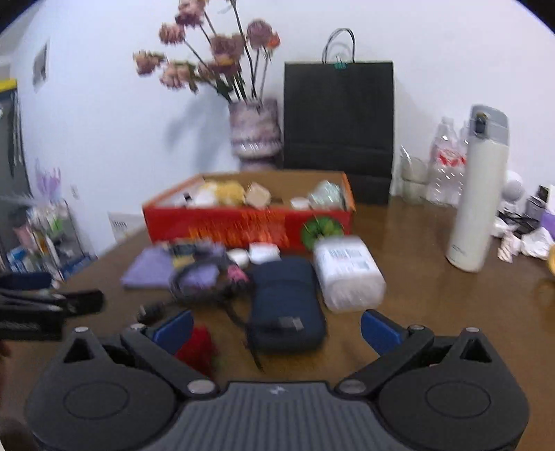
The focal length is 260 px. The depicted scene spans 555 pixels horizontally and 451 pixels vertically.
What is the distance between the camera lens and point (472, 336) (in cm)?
7.0

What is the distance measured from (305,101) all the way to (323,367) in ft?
1.683

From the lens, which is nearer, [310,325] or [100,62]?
[310,325]

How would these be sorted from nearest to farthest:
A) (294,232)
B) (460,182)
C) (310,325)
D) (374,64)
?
(310,325) → (294,232) → (374,64) → (460,182)

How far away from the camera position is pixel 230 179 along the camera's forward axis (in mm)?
549

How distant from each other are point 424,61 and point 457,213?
425mm

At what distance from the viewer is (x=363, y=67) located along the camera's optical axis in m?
0.409

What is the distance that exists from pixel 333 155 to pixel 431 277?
342 millimetres

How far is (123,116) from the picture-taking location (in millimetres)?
799

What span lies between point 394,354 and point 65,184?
1811 millimetres

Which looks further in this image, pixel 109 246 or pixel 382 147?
pixel 109 246

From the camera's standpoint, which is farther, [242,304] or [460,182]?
[460,182]

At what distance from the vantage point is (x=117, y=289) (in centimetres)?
29.7

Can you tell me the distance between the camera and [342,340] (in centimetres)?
22.0

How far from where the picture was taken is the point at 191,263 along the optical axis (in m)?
0.325

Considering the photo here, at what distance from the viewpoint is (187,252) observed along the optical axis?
1.081 ft

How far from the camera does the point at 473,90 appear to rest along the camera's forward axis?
39.2 cm

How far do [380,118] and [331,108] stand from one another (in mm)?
107

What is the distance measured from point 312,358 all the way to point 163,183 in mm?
881

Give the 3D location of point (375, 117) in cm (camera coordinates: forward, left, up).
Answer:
(44.5, -19.6, 26.6)

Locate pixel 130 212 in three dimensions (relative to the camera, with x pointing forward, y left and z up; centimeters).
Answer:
(102.2, 66.9, 16.9)

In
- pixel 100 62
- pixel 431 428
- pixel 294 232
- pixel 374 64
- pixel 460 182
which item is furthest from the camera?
pixel 100 62

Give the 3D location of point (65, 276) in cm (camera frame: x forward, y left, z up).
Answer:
(115.3, 127.9, -16.3)
